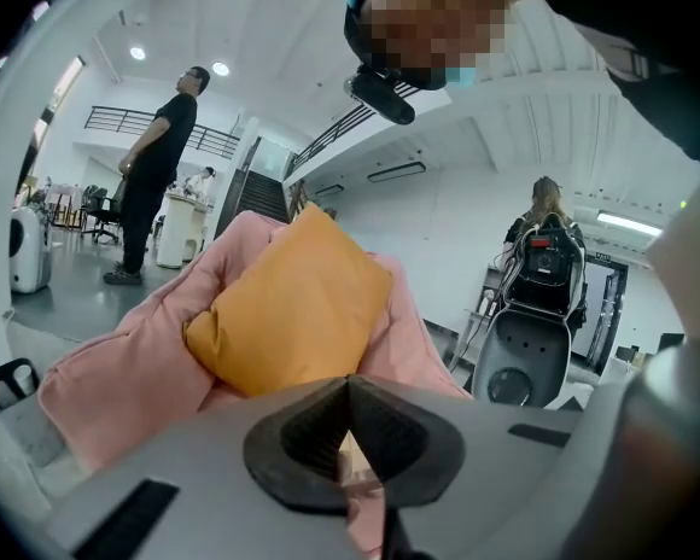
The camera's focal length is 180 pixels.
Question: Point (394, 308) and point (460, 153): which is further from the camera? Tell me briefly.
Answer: Point (460, 153) is deeper.

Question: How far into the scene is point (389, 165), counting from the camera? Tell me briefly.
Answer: Depth: 3.13 meters.

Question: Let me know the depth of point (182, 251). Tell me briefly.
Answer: Approximately 1.53 meters.

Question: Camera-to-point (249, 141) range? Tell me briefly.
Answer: That's 1.87 meters.

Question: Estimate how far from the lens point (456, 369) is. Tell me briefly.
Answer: Roughly 1.96 meters from the viewpoint.

